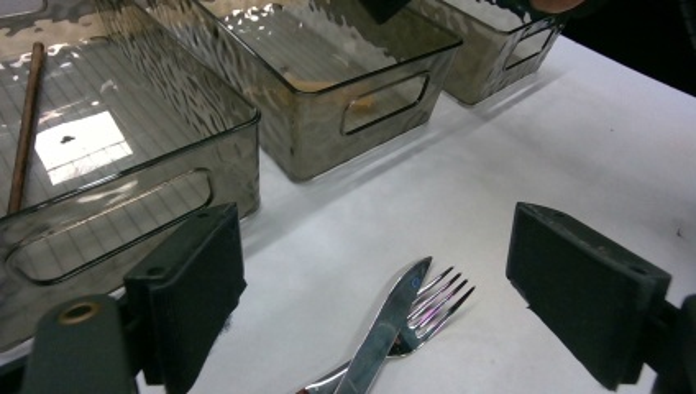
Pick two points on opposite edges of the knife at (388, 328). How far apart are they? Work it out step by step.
Real size ≈ 1.4 cm
Edges: (374, 321), (398, 333)
Size in the image = √((398 - 374)² + (333 - 321)²) = 27 px
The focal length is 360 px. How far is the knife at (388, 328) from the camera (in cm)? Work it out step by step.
Depth = focal length · real size / size in the image = 360 · 1.4 / 27 = 18.7 cm
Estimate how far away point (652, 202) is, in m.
0.298
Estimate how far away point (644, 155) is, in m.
0.341
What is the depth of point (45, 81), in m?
0.283
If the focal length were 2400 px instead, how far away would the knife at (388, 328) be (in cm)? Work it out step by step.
Depth = focal length · real size / size in the image = 2400 · 1.4 / 27 = 124.4 cm
